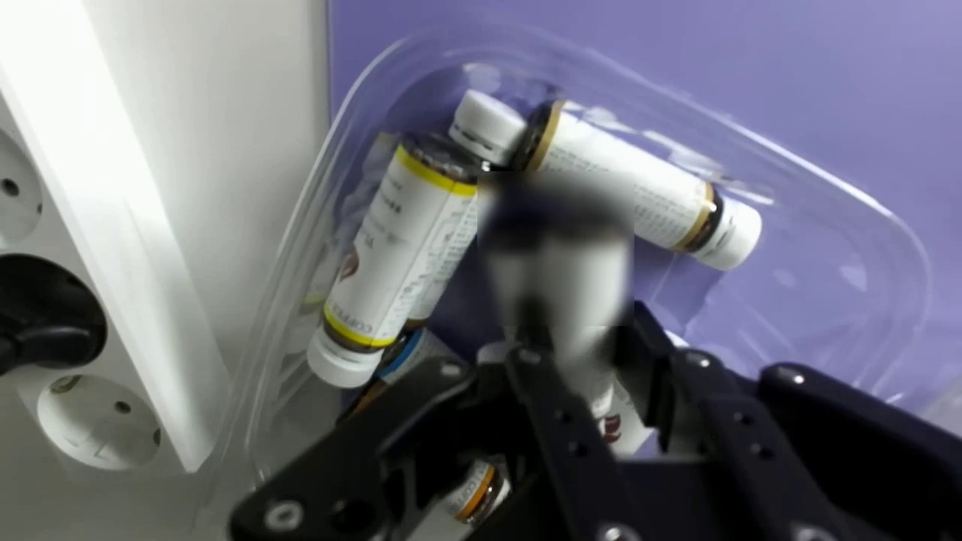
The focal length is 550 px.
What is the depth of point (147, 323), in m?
0.181
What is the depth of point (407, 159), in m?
0.140
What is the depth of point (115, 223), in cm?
17.2
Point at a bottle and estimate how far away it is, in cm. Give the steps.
Pixel: (689, 220)
Endpoints: (529, 128), (751, 251)
Span in pixels = sqrt((751 - 529)**2 + (251 - 128)**2) = 254 px
Physical span ~ 7.9 cm
Depth = focal length * physical span / span in pixels = 550 * 7.9 / 254 = 17.1 cm
